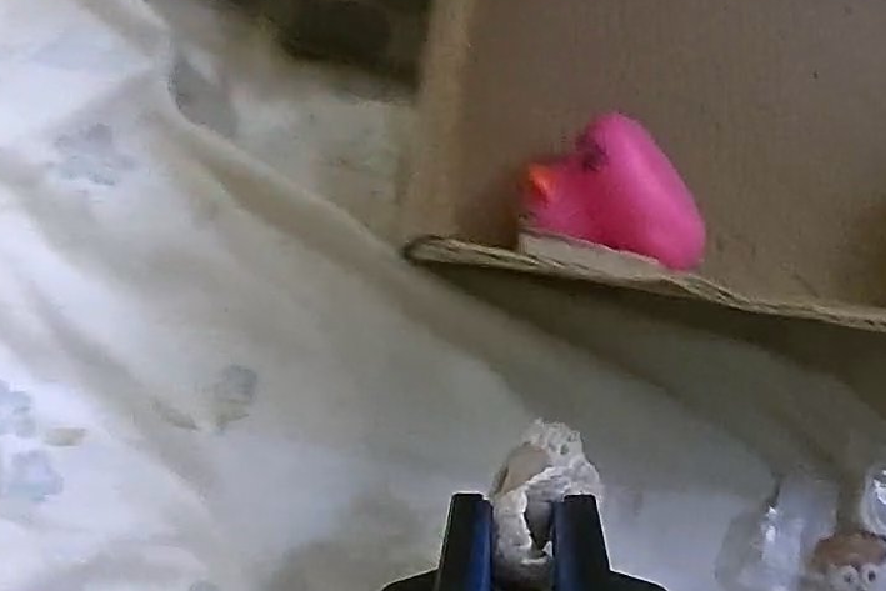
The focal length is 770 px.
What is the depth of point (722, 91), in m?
0.229
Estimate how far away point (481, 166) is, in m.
0.213
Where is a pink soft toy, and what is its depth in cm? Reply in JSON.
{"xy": [615, 193], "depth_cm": 18.6}
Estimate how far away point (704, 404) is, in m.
0.209
